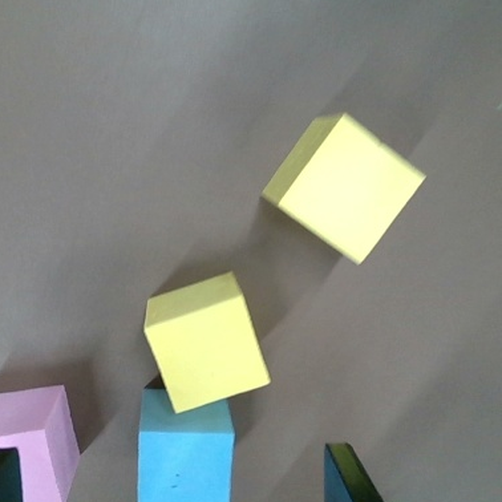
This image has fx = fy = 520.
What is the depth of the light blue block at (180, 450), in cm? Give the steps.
Physical span ≈ 5.8 cm
Edge pixels: (140, 450), (233, 450)
Apparent span = 233 - 140 = 93 px
Distance = focal length × physical span / apparent span = 520 × 5.8 / 93 = 32.4 cm
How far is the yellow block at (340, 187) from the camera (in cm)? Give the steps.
Physical span ≈ 6.3 cm
Edge pixels: (310, 231), (376, 138)
Apparent span = √((376 - 310)² + (231 - 138)²) = 114 px
Distance = focal length × physical span / apparent span = 520 × 6.3 / 114 = 28.7 cm
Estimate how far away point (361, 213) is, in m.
0.29
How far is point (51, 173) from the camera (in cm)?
33.5
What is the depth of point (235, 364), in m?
0.31
